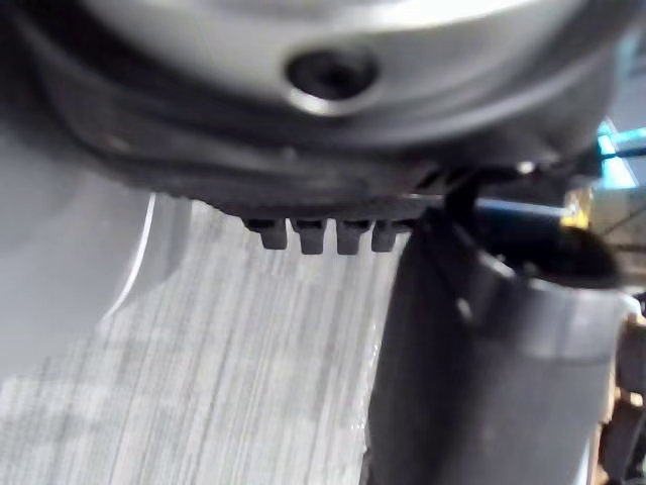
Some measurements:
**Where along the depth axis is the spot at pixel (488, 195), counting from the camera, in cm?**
Maybe 5.1 centimeters.

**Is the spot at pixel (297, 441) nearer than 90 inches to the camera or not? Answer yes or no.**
Yes.

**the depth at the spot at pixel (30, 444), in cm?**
About 54.0 centimeters.

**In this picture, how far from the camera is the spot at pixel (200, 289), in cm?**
67.8 centimeters or so.

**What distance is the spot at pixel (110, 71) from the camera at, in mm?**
Somewhere near 39 millimeters.

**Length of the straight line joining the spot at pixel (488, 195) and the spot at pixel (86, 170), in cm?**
Somewhere around 10.8 centimeters.

